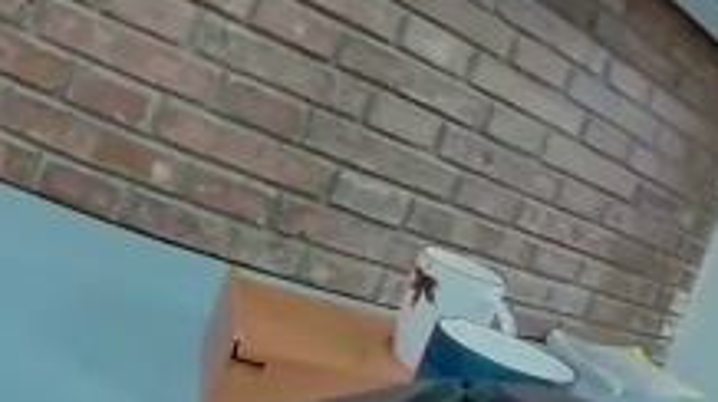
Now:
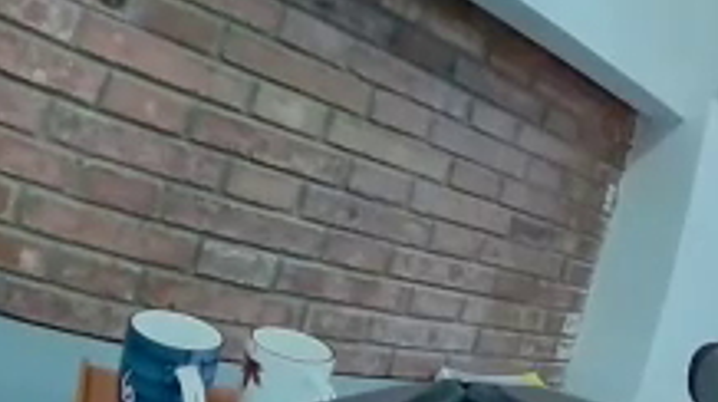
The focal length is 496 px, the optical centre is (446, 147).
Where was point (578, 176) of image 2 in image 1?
[702, 149]
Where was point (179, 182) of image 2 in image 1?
[322, 108]
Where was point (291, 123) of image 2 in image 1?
[437, 60]
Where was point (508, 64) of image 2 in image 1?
[647, 24]
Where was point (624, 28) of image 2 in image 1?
out of view
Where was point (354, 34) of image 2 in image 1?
out of view
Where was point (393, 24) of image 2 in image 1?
out of view
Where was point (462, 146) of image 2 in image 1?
[598, 103]
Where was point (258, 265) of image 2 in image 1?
[391, 201]
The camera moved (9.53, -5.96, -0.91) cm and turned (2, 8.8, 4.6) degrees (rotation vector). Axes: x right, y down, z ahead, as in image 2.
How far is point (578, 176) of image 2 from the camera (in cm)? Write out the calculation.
Match in image 1: (702, 149)
Lens distortion: too large to triangulate
Depth by eye ≈ 104.2 cm
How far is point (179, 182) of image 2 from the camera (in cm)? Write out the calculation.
Match in image 1: (322, 108)
Lens distortion: too large to triangulate
Depth by eye ≈ 61.5 cm
